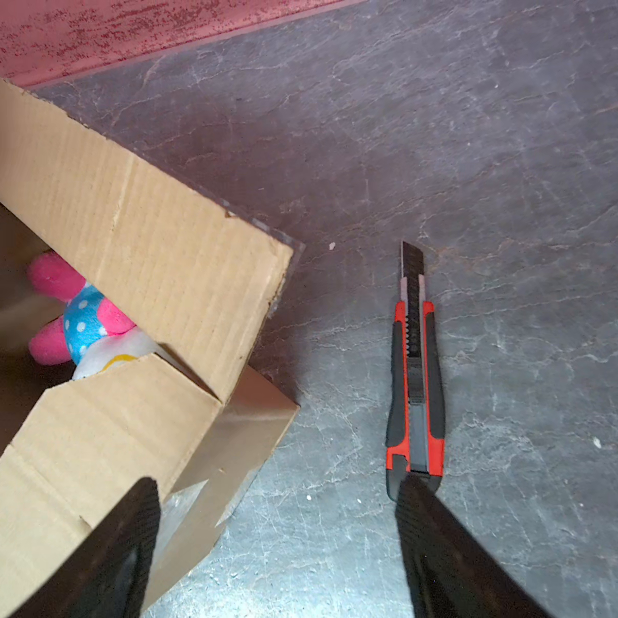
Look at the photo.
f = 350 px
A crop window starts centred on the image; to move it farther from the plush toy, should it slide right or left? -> right
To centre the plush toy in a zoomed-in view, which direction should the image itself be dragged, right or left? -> right
